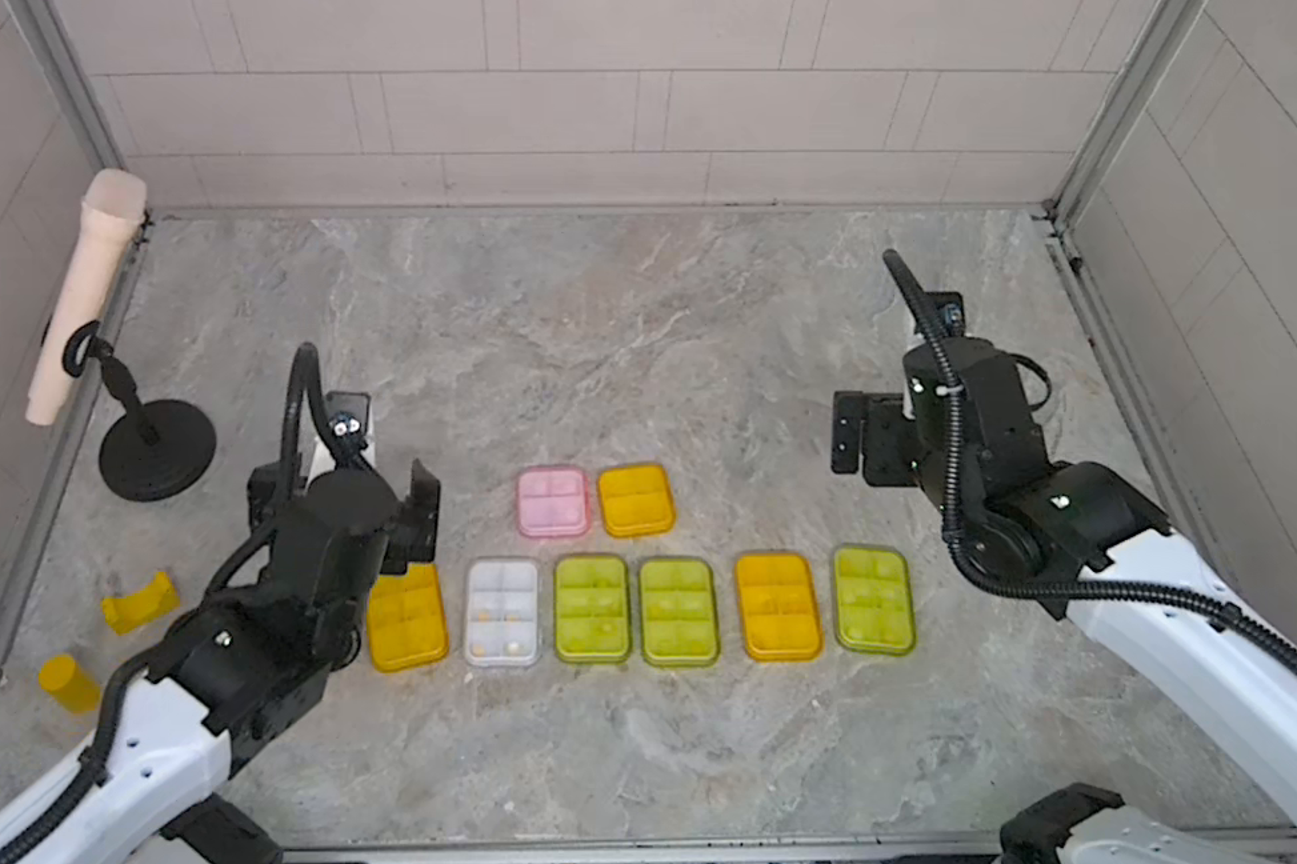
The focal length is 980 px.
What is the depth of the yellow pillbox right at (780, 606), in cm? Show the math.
Edges: (780, 550), (780, 663)
Actual span ≈ 10.2 cm
Span in the image = 663 − 550 = 113 px
Depth = focal length × actual span ÷ span in the image = 980 × 10.2 ÷ 113 = 88.5 cm
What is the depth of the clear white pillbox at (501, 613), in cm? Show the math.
Edges: (501, 556), (501, 670)
Actual span ≈ 10.0 cm
Span in the image = 670 − 556 = 114 px
Depth = focal length × actual span ÷ span in the image = 980 × 10.0 ÷ 114 = 86.0 cm
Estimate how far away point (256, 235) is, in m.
1.20
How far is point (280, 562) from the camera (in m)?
0.59
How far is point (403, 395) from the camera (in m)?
1.05
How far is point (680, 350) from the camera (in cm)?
110.0
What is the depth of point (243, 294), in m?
1.15
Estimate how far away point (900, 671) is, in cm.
86.8
